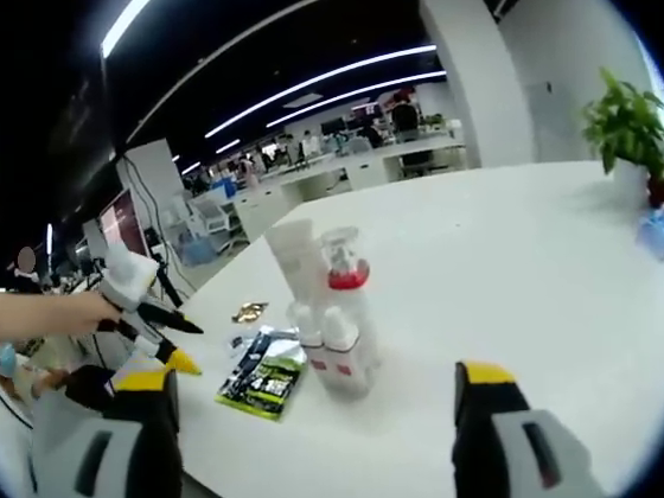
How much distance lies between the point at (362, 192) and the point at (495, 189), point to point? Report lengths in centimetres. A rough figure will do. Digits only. 59
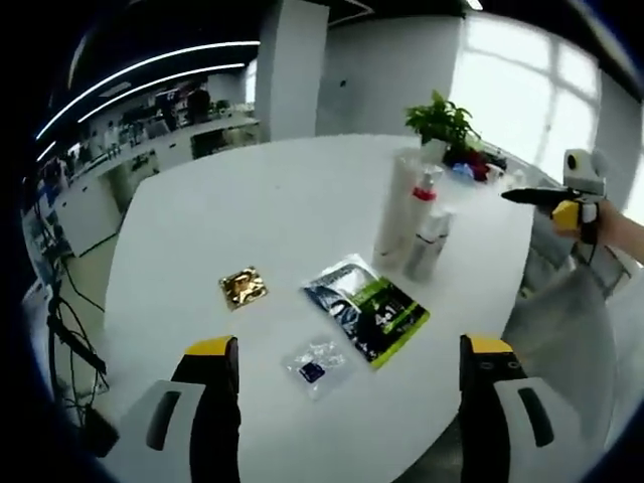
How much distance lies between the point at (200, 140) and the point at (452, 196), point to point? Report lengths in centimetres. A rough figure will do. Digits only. 328
